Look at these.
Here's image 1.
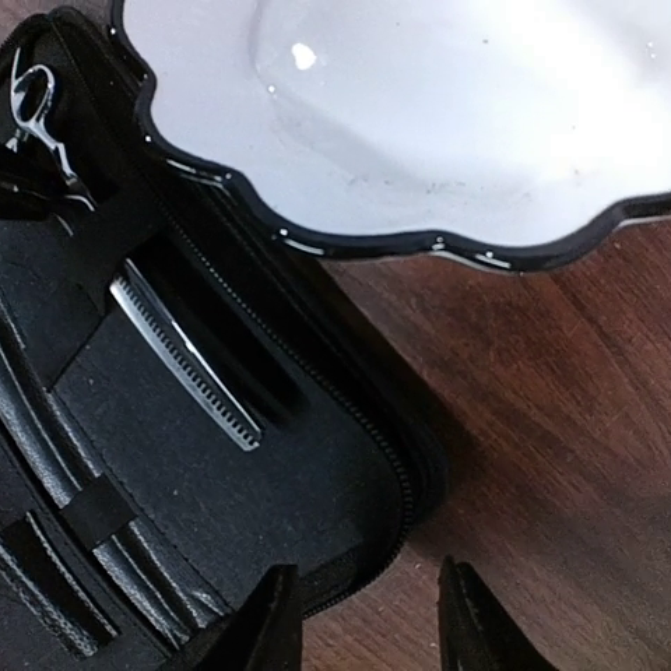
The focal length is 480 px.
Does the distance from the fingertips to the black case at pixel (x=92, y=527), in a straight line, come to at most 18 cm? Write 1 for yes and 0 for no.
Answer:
1
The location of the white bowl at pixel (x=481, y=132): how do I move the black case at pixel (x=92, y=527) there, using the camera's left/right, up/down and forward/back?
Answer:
11.6 cm right, 11.1 cm up, 3.0 cm back.
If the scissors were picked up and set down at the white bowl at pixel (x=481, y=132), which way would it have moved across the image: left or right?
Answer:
Right.
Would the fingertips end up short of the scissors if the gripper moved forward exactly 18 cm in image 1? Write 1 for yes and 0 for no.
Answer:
0
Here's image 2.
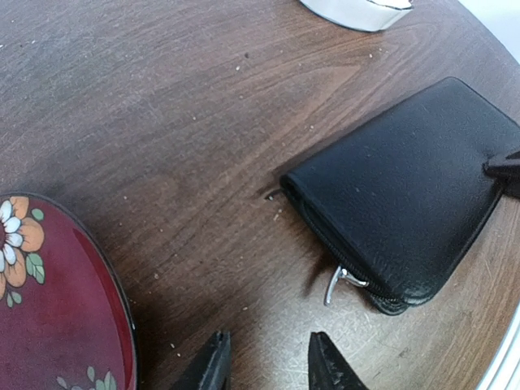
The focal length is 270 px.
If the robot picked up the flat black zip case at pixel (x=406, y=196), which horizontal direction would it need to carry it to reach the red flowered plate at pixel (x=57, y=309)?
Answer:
Left.
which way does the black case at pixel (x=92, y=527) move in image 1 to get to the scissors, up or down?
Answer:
Up.
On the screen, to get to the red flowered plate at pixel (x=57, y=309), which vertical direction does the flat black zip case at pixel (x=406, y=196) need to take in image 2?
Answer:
Down.
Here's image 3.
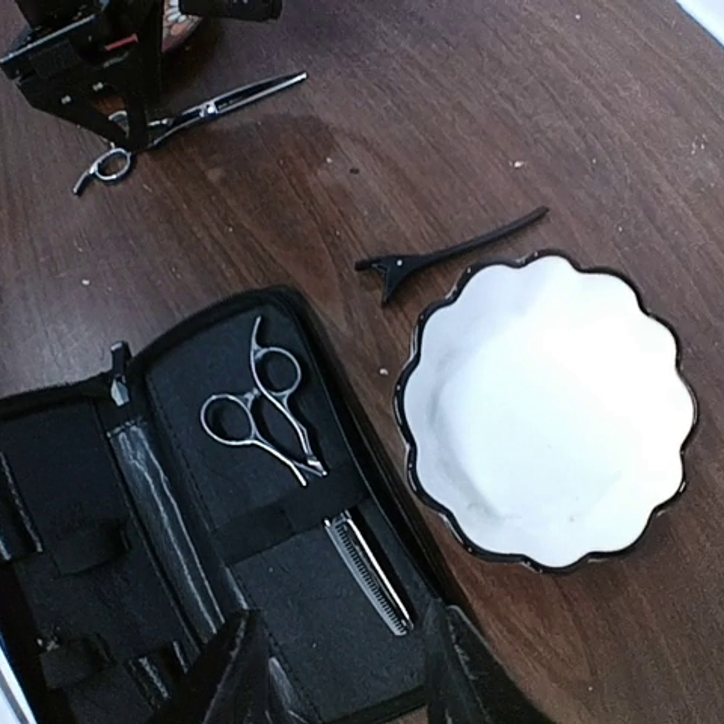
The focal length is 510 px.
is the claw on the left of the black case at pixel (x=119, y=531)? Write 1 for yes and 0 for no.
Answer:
0
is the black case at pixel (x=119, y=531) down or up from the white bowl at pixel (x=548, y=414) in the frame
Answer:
Down.
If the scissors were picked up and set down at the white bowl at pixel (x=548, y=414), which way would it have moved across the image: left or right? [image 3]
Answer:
Right.
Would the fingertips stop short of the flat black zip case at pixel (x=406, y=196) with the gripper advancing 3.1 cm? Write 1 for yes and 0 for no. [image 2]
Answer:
1
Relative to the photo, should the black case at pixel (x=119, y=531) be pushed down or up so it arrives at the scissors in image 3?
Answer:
Up.
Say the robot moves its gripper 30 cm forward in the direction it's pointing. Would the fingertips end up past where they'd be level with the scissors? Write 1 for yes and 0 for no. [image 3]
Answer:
1
